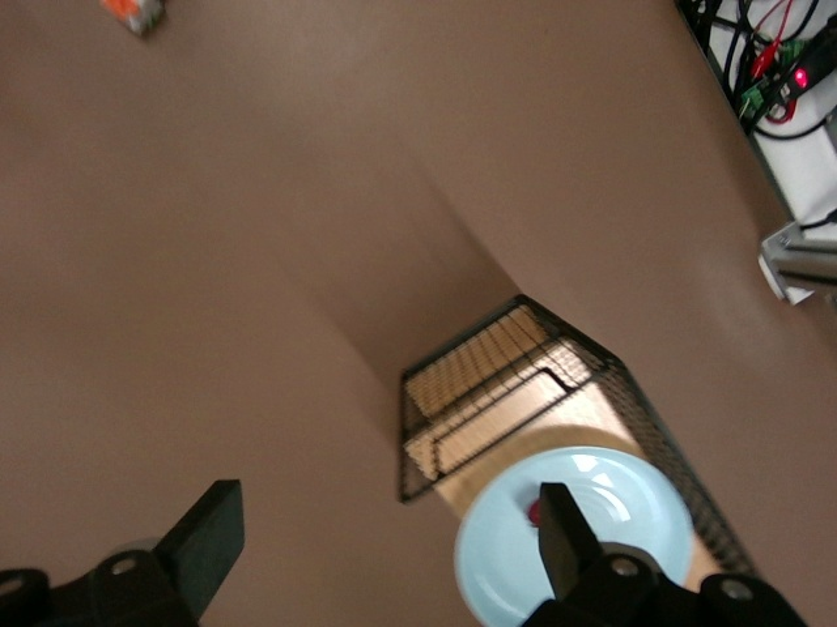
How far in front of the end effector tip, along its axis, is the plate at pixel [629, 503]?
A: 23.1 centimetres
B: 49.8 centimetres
A: 23.1 centimetres
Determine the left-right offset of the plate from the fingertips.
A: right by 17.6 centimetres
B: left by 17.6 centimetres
A: right by 17.6 centimetres
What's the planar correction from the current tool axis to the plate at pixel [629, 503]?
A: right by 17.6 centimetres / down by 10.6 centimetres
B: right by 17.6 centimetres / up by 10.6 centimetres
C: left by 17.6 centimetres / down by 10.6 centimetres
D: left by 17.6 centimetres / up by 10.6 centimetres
A: right by 17.6 centimetres / down by 10.6 centimetres
